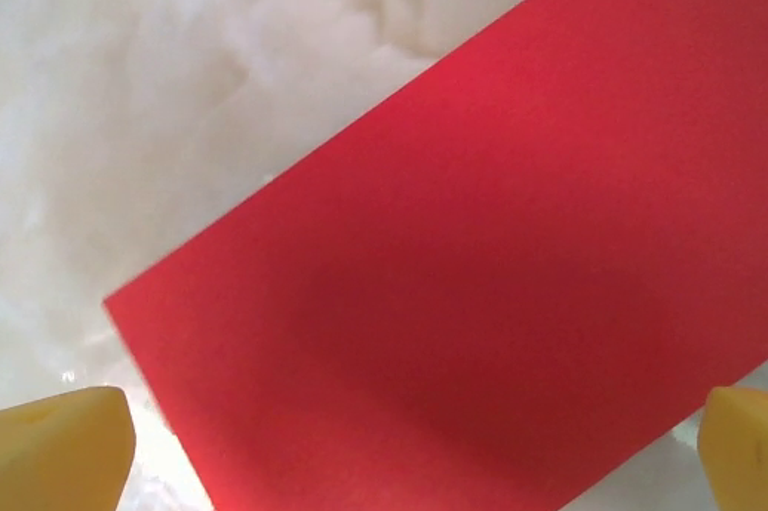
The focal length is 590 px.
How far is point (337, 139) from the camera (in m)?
0.134
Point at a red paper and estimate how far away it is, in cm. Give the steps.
Location: (630, 190)
Edges: (431, 70), (680, 418)
Size in pixels = sqrt((680 - 431)^2 + (418 - 70)^2) = 428 px
Real size ≈ 9.5 cm
Distance from the camera = focal length * real size / size in pixels = 590 * 9.5 / 428 = 13.1 cm
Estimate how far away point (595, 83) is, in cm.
13.3
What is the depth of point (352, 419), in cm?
12.6
